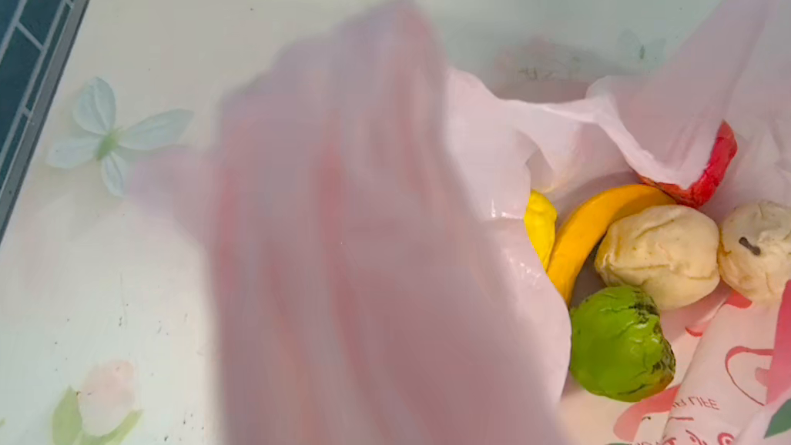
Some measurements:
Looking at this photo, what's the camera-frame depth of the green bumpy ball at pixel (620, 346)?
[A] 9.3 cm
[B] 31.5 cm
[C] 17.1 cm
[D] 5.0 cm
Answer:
[B] 31.5 cm
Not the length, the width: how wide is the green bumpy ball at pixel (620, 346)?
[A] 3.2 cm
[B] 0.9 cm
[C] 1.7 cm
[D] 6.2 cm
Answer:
[D] 6.2 cm
